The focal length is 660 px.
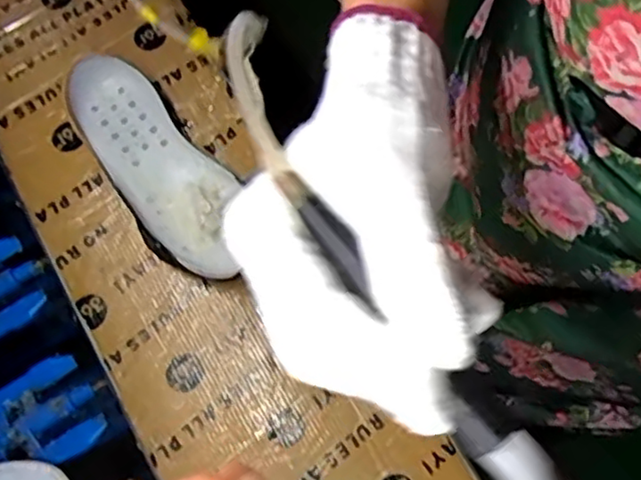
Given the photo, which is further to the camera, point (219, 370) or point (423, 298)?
point (219, 370)

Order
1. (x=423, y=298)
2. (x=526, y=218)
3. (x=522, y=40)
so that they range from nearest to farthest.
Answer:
(x=423, y=298) < (x=522, y=40) < (x=526, y=218)

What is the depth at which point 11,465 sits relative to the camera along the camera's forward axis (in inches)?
22.81

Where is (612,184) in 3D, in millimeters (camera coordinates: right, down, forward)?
(139, -26, 310)

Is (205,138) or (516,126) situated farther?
(205,138)

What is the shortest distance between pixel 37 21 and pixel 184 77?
156mm

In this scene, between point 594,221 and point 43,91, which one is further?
point 43,91

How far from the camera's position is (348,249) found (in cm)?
21.4

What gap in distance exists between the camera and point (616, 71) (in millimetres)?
226

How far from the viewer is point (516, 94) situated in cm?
35.1

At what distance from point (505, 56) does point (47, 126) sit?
469mm

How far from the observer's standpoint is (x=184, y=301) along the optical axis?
0.601 meters

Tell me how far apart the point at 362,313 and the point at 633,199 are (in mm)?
176

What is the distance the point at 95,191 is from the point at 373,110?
0.462 metres

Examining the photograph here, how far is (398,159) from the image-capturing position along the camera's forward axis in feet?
0.709

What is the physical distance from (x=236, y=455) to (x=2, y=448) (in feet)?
0.735

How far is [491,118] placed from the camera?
385 millimetres

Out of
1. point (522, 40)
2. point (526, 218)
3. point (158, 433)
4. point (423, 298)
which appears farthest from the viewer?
point (158, 433)

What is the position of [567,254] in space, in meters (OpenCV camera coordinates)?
(0.138, 0.008, 0.362)

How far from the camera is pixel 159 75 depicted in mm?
668

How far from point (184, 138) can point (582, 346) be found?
396 mm

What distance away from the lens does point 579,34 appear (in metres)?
0.234

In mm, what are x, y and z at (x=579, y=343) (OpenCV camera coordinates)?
(178, 71, 443)
